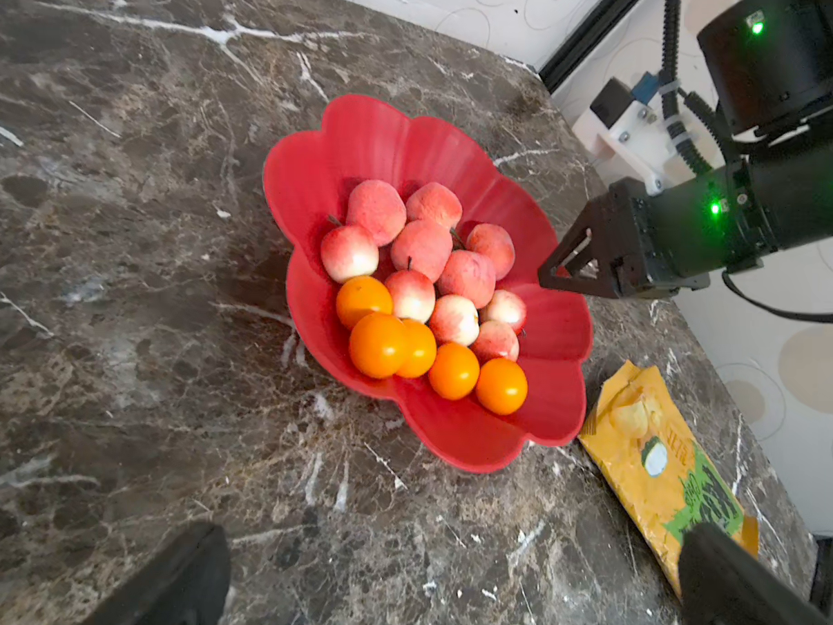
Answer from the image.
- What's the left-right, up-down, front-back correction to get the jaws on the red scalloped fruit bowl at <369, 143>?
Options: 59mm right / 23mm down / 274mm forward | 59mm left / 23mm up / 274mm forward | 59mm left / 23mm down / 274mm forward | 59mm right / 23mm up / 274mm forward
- 59mm left / 23mm up / 274mm forward
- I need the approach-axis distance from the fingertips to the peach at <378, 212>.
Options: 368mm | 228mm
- 228mm
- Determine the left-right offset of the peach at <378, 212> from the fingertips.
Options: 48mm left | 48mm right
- 48mm left
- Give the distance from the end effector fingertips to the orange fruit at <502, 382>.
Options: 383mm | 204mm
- 204mm
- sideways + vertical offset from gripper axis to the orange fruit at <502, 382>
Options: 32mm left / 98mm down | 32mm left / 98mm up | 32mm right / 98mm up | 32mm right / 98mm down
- 32mm right / 98mm down
